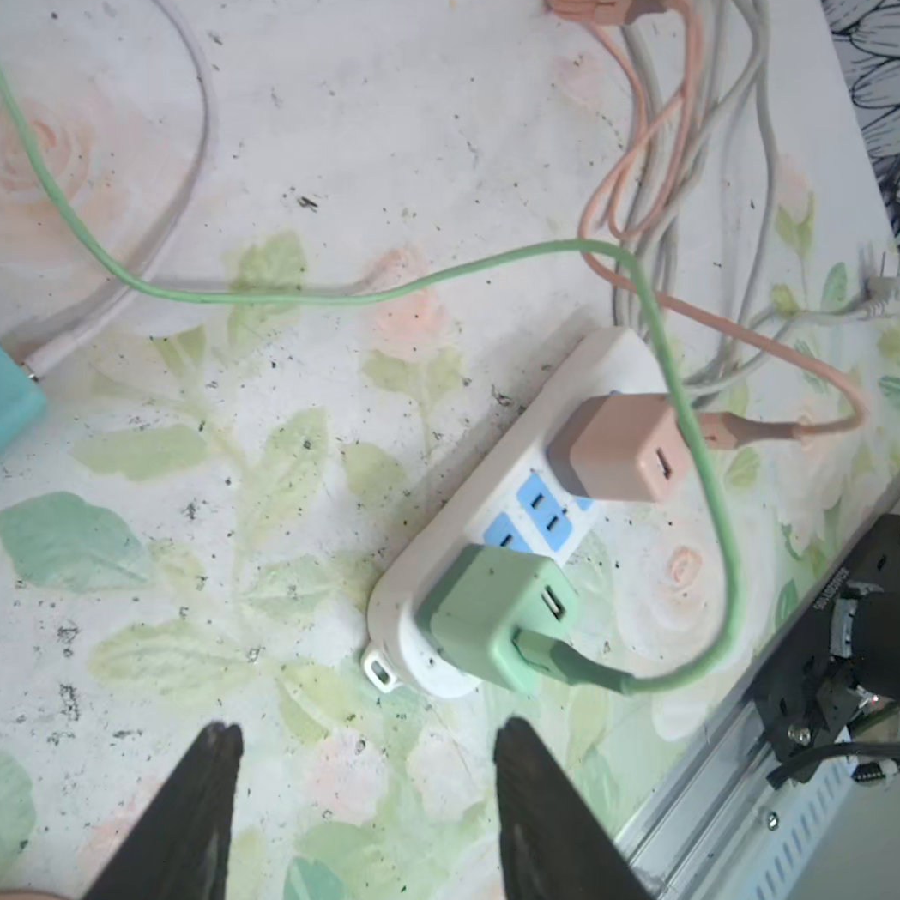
If I nudge the pink plug at pixel x=618, y=450 horizontally to increase its separation from the gripper, does it move right or left?
=> right
If pixels are streamed from the bottom row upward, does the green plug at pixel x=493, y=618 arrive before the pink plug at pixel x=618, y=450?
=> yes
In OpenGL-style texture coordinates with v = 0 at the bottom of the image, which has the smaller v, the green plug at pixel x=493, y=618 or the pink plug at pixel x=618, y=450?
=> the green plug
If the power strip at pixel x=413, y=592 should be pushed away from the pink plug at pixel x=618, y=450, do the fingers go on its left or right side in the camera image?
=> right
If the gripper swept sideways toward the green plug at pixel x=493, y=618, which of its sides, left or right, would the gripper reach first, as seen from the camera?
=> left
